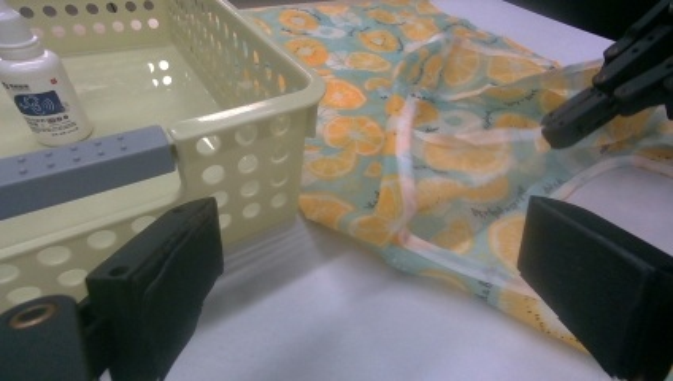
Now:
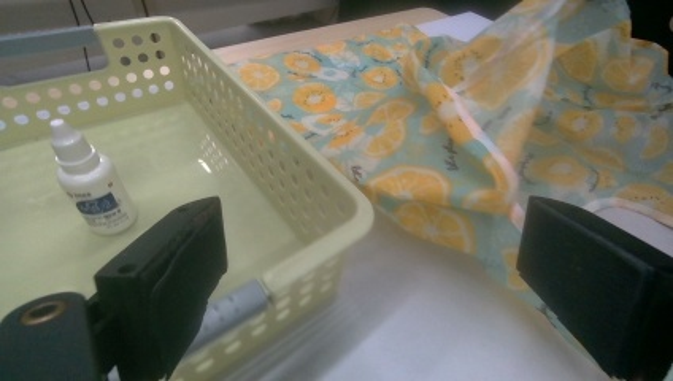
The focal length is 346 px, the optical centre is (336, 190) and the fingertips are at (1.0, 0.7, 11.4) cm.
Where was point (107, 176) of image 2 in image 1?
[51, 72]
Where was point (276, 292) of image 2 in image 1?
[183, 143]
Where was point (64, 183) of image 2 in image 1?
[0, 70]
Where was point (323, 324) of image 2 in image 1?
[272, 248]
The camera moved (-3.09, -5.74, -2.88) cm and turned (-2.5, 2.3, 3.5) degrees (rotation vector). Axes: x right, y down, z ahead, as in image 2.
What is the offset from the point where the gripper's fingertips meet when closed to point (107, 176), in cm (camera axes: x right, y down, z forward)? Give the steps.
Same point in image 1: (51, 72)
Lens distortion: small
Corrected for the turn = (51, 72) rotated by (2.5, -2.3, -3.5) degrees = (15, 69)
Disparity in y = 69 - 176 = -107 px
Pixels from centre = 69 - 190 = -121 px
Depth = (focal length * move down - pixels from centre * move ahead) / disparity = (346 * (-5.74) - (-121) * (-2.88)) / (-107) = (-1986.04 - 348.48) / (-107) = -2334.52 / (-107) = 21.8 cm
Right of the camera ~ -14.6 cm
Down from the camera ~ -0.9 cm
From the fingertips = (right, down, depth) - fingertips = (-14.6, -0.9, 21.8) - (1.0, 0.7, 11.4) = (-15.6, -1.6, 10.4) cm
Would the fingertips close on that exact spot? no
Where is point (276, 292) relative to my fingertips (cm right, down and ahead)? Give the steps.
Same point in image 1: (183, 143)
Lens distortion: small
Corrected for the turn = (183, 143) rotated by (2.5, -2.3, -3.5) degrees = (162, 137)
Disparity in y = 137 - 292 = -155 px
Pixels from centre = 137 - 190 = -53 px
Depth = (focal length * move down - pixels from centre * move ahead) / disparity = (346 * (-5.74) - (-53) * (-2.88)) / (-155) = (-1986.04 - 152.64) / (-155) = -2138.68 / (-155) = 13.8 cm
Right of the camera = (x - centre x) * depth / focal length = (276 - 336) * 13.8 / 346 = -2.4 cm
Down from the camera = (y - centre y) * depth / focal length = (292 - 190) * 13.8 / 346 = 4.1 cm
From the fingertips = (right, down, depth) - fingertips = (-2.4, 4.1, 13.8) - (1.0, 0.7, 11.4) = (-3.4, 3.4, 2.4) cm
Would the fingertips close on that exact spot? no
